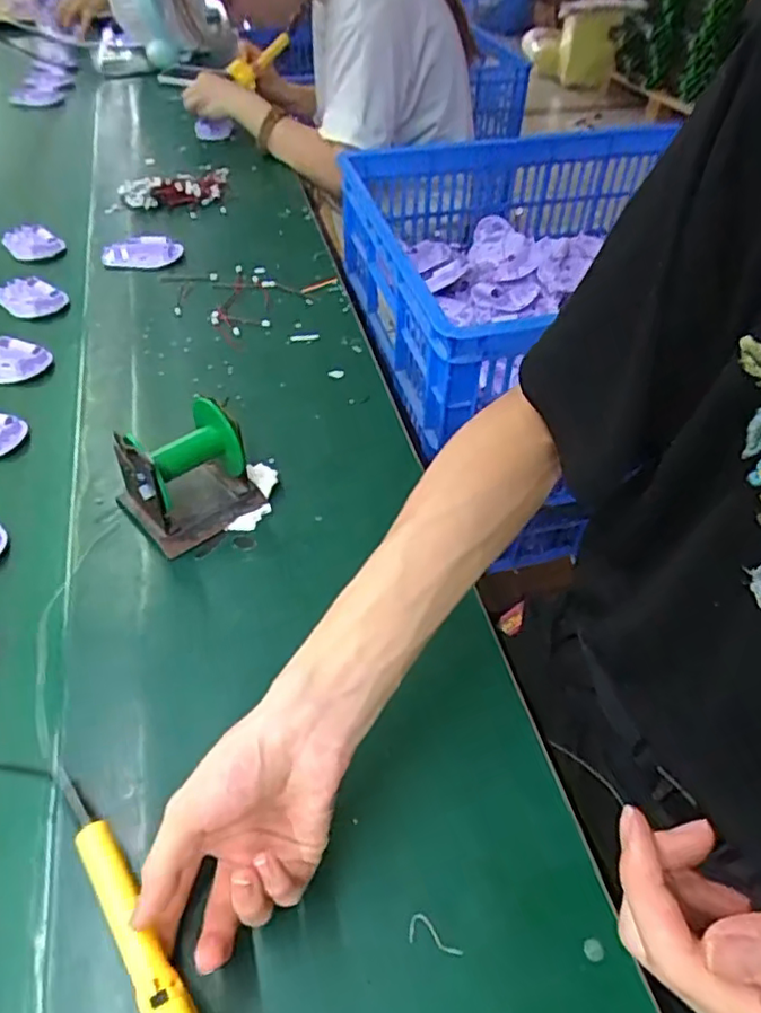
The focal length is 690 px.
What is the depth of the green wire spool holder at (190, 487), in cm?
55.8
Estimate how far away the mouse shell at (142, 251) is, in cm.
83.4
